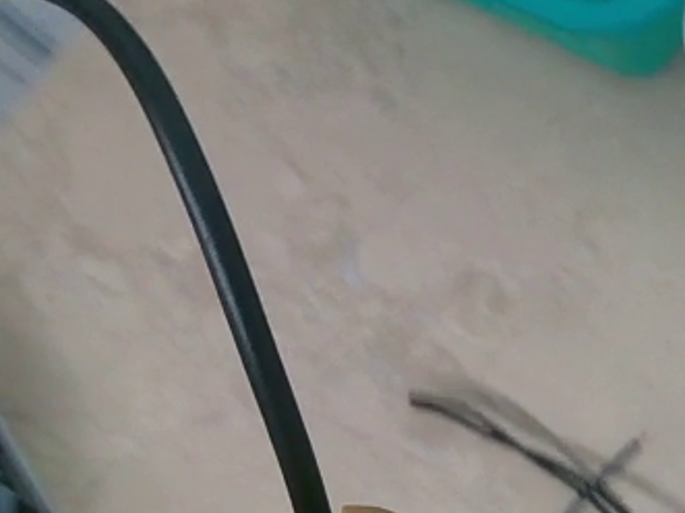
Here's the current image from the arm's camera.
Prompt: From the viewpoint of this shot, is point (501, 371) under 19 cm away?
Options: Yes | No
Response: No

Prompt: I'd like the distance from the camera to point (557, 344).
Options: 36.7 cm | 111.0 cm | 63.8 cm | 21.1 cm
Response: 36.7 cm

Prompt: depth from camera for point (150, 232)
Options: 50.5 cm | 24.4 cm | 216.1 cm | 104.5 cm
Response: 50.5 cm

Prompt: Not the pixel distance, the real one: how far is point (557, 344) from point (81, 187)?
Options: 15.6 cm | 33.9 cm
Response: 33.9 cm

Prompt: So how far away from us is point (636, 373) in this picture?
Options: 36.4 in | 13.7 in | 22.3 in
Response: 13.7 in

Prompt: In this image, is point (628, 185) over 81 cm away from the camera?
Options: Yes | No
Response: No

